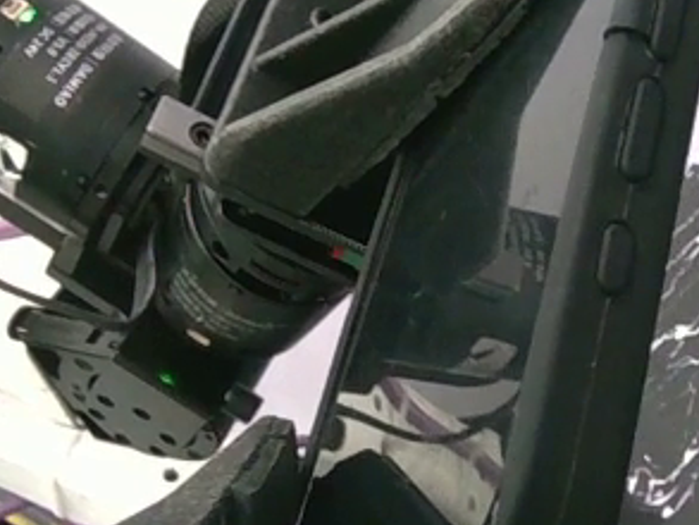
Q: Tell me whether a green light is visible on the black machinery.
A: Yes, a small green light is glowing on the black machinery.
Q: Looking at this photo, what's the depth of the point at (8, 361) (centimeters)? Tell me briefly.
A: Around 43.0 centimetres.
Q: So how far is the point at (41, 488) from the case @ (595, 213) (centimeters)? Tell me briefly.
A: Straight line: 42.2 centimetres.
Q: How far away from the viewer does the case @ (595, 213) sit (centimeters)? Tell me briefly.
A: 10.4 centimetres, roughly.
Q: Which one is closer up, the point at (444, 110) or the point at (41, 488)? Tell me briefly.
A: Should be the point at (444, 110).
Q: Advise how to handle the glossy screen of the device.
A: Gently, holding it by the edges.
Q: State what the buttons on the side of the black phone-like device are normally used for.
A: They are normally pressed to control things such as the volume or power.
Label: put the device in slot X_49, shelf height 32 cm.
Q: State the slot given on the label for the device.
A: The label gives slot X_49 for the device.
